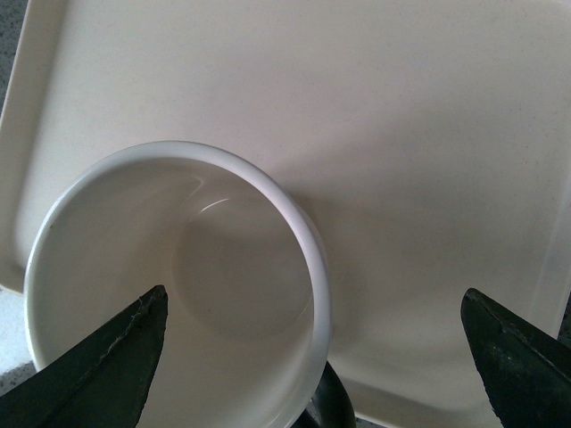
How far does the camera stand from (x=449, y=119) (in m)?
0.172

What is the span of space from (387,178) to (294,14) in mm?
100

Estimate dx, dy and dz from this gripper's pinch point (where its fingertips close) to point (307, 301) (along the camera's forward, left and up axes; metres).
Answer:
(0.079, -0.003, -0.020)

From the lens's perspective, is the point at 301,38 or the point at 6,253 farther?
the point at 6,253

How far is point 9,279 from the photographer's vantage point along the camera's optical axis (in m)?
0.205

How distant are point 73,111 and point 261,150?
11.6 centimetres

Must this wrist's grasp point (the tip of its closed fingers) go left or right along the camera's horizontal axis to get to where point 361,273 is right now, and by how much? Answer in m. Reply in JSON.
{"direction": "right", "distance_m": 0.030}

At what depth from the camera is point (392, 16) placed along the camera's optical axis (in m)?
0.178

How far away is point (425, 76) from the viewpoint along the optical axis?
0.174 m

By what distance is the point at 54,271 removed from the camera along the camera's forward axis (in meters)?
0.112

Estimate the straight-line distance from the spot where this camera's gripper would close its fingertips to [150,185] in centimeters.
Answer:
7.0

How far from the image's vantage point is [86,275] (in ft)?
0.399

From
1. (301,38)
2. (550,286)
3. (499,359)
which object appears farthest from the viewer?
(301,38)

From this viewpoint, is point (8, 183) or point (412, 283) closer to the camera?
point (412, 283)

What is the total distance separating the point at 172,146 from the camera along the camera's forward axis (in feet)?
0.331

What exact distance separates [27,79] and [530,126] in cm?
27.1

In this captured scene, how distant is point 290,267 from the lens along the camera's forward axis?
0.181 metres

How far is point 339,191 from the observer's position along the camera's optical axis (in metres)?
0.179

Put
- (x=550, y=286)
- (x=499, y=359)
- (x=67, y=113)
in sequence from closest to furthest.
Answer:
(x=499, y=359), (x=550, y=286), (x=67, y=113)

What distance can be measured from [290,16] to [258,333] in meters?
0.166

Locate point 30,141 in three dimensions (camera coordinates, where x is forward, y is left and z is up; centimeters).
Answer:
(20.9, 15.1, 4.6)

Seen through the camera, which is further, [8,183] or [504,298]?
[8,183]

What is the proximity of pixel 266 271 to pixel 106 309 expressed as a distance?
7.7cm

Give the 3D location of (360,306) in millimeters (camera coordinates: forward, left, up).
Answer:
(175, -37, -44)

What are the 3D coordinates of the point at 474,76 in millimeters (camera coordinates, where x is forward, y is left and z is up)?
(171, -91, 69)

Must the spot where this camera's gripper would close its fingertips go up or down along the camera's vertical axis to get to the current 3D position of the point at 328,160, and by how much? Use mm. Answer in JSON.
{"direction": "up", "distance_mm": 52}

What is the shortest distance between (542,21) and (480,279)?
12.5 centimetres
